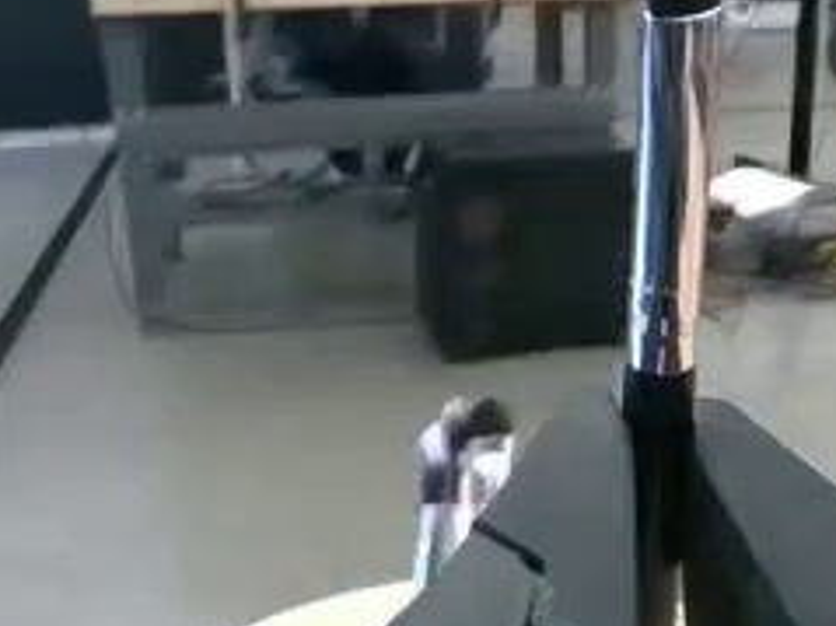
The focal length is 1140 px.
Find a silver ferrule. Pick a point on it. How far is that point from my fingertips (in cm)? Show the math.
Where the fingertips would meet: at (668, 446), depth ≈ 11.0 cm
Silver ferrule: at (680, 43), depth ≈ 9.3 cm
Ahead = object depth − fingertip depth = 9.3 − 11.0 = -1.7 cm
Right of the fingertips ≈ 0.0 cm
Down from the fingertips ≈ -3.6 cm
Distance = √(ahead² + right² + down²) = √((-1.7)² + 0.0² + (-3.6)²) = 4.0 cm
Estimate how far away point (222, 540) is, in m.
1.905
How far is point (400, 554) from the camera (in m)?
1.870
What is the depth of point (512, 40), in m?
3.112
